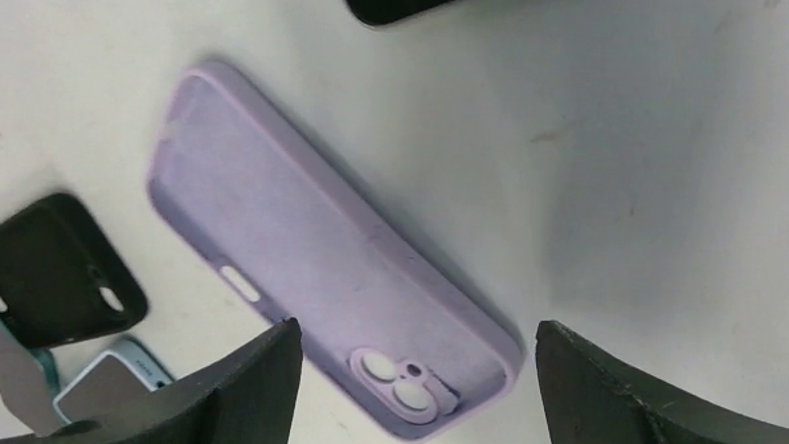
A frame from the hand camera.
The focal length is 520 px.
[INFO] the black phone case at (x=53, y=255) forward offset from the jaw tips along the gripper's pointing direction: 9.8 cm
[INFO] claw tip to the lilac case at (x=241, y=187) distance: 9.1 cm
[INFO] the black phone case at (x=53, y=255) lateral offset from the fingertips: left 19.6 cm
